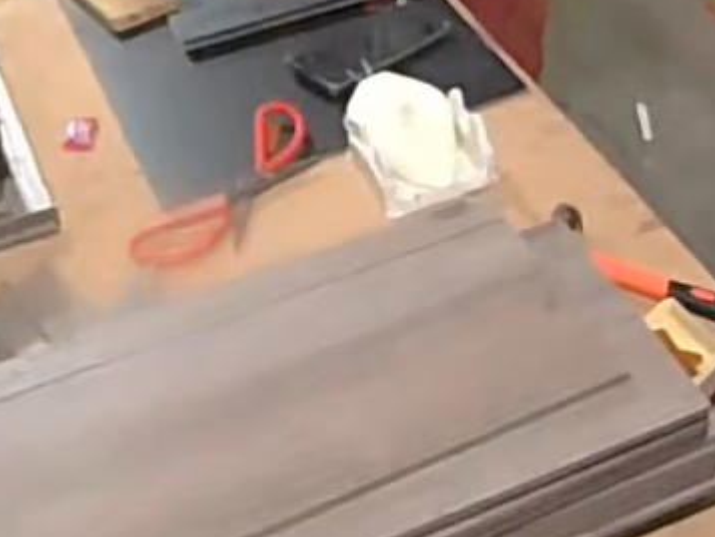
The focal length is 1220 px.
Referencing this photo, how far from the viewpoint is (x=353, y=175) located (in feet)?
3.69

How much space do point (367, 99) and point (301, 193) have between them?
123 millimetres

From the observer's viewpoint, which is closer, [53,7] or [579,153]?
[579,153]

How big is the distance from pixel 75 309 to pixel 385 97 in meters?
0.34

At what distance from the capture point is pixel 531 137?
115.2 centimetres

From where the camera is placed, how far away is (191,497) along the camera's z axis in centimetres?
69.1

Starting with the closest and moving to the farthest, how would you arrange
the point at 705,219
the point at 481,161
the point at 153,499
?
the point at 153,499 < the point at 481,161 < the point at 705,219

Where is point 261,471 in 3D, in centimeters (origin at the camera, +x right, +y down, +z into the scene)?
(-5.3, 11.4, 69.7)

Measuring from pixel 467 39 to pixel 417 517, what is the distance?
686 mm

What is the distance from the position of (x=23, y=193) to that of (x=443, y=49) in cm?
43.1

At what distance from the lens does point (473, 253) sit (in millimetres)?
804

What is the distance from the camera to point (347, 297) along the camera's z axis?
30.40 inches

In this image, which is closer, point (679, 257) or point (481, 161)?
point (679, 257)

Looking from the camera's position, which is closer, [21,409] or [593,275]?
[21,409]

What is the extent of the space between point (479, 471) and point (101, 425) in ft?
0.70

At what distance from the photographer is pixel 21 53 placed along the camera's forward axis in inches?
51.57

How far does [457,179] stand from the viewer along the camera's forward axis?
1116 mm

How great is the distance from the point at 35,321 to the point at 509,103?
48.8 centimetres

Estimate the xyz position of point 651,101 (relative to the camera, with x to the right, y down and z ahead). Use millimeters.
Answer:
(665, -379, 2702)

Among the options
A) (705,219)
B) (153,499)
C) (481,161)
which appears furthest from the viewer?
(705,219)

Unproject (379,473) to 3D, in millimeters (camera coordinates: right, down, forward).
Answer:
(13, 117, 701)

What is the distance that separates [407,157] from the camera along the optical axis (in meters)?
1.09

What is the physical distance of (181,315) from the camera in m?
0.84
